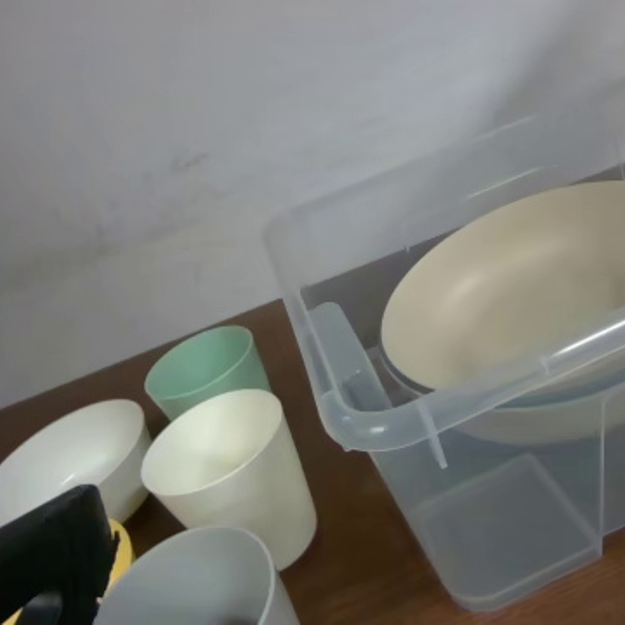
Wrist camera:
Question: To slide the cream bowl located at <89, 450> away from the centre of the photo, which side of it should I push, left or right?
Answer: right

Question: To get the green cup located at <188, 367> centred in the shot as soon as possible, should the camera turn left or right?
Answer: left

